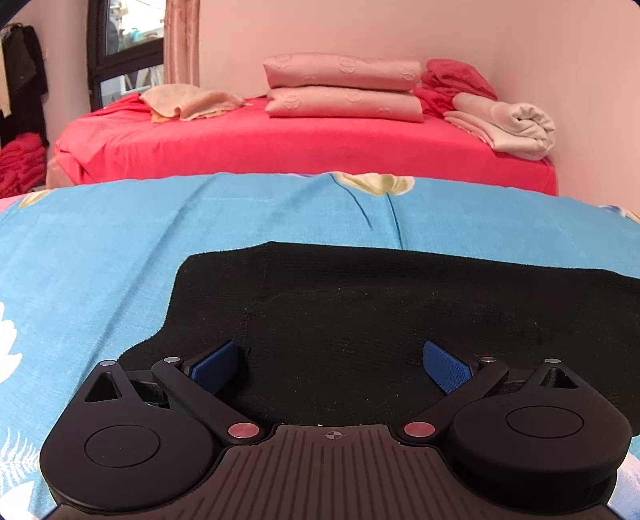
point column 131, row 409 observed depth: 6 centimetres
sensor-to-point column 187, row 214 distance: 27 centimetres
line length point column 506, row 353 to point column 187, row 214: 29 centimetres
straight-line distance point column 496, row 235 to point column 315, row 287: 19 centimetres
